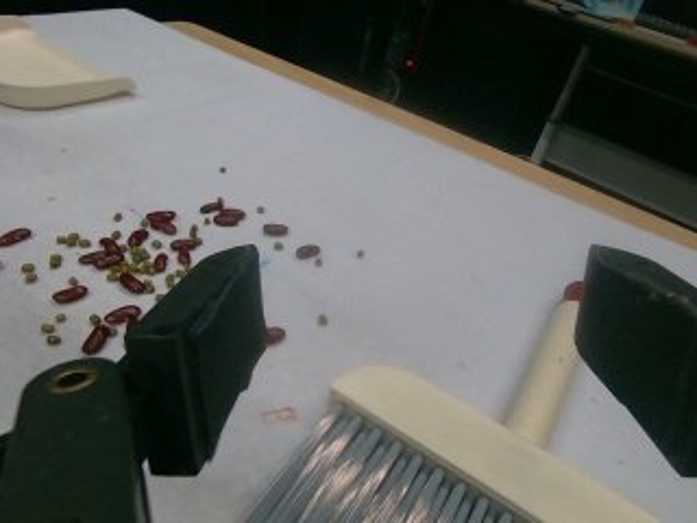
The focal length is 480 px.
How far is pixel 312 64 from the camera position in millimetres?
1705

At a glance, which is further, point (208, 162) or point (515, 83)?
point (515, 83)

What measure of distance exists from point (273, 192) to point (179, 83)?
0.21 m

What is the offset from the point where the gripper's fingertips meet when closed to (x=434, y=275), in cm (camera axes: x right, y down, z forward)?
(4.0, 0.3, 19.9)

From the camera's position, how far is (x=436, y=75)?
6.384 ft

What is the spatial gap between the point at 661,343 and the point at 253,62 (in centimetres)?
63.8

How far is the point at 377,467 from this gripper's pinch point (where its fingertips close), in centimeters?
11.9

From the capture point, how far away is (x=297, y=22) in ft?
5.33

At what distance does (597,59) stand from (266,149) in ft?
4.82

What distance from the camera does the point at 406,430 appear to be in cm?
21.1

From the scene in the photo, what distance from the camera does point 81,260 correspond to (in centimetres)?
26.5

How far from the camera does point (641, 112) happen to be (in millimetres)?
1444

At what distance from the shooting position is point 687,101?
1.36 m

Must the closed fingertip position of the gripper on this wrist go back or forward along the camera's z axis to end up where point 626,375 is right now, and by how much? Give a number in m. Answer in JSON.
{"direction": "back", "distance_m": 0.031}

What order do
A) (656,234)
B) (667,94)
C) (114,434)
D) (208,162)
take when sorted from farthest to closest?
1. (667,94)
2. (656,234)
3. (208,162)
4. (114,434)

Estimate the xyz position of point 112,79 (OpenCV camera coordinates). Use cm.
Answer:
(-20.0, -15.5, 41.6)

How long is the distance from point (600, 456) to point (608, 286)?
0.588 ft

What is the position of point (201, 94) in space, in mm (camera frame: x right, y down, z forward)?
(-142, -162, 470)

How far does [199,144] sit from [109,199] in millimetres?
101

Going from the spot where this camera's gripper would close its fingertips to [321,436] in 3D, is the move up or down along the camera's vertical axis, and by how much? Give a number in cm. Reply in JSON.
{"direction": "down", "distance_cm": 6.9}

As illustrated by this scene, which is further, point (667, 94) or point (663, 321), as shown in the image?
point (667, 94)

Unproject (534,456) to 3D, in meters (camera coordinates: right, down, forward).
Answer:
(0.085, 0.089, 0.211)

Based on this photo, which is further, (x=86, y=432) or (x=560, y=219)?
(x=560, y=219)

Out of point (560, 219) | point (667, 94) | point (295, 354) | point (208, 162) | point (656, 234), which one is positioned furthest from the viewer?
point (667, 94)

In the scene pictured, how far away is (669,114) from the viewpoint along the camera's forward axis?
1402 millimetres

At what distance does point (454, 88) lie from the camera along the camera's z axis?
189.8 cm

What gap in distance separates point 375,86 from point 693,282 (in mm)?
1774
